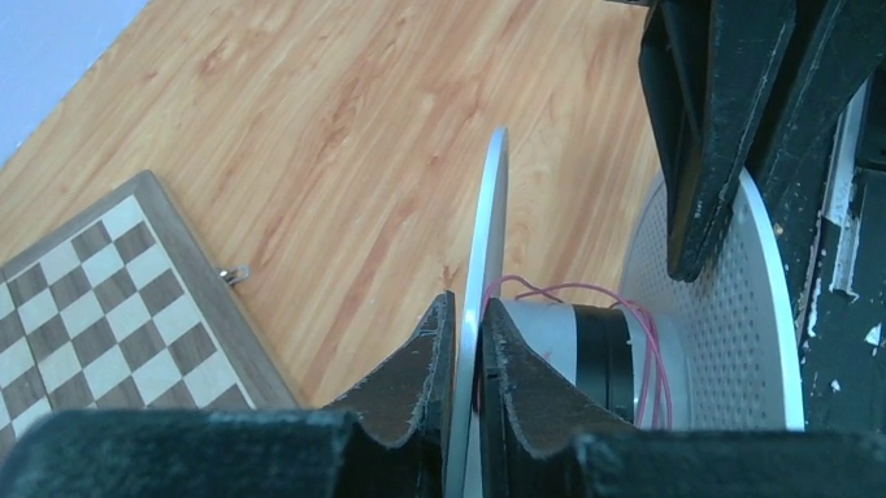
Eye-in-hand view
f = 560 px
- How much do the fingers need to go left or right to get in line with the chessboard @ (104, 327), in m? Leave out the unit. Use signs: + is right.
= -0.28
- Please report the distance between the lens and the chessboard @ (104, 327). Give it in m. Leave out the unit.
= 0.43
